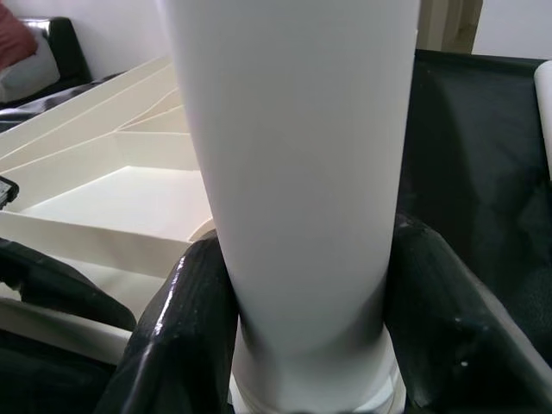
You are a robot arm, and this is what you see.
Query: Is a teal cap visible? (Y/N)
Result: N
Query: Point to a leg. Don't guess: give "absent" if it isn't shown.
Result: (x=293, y=172)
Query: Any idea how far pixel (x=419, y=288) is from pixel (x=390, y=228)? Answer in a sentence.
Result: The estimated distance from pixel (x=390, y=228) to pixel (x=419, y=288) is 12 millimeters.
